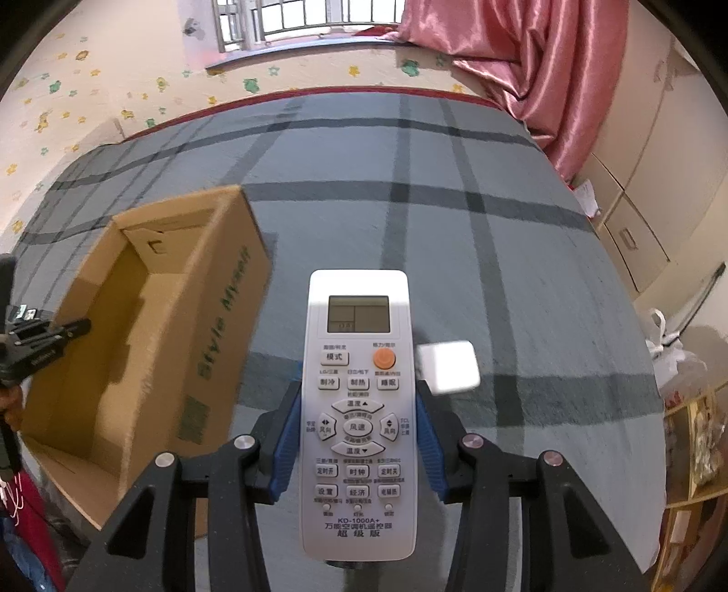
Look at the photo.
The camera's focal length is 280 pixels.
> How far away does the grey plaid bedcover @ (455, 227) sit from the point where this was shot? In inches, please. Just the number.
13.4
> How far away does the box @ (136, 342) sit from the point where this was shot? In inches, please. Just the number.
10.5
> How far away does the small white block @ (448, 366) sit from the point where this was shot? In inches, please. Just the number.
8.8
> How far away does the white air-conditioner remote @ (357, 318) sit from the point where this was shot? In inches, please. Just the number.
4.9
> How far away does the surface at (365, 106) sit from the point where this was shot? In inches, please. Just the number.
22.8
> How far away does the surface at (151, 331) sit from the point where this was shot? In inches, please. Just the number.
10.8
